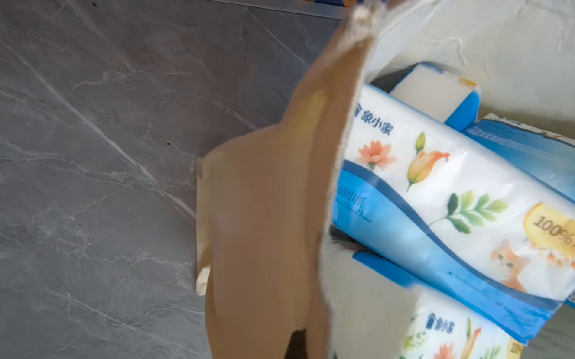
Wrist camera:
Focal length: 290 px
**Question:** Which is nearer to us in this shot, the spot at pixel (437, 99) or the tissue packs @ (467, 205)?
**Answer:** tissue packs @ (467, 205)

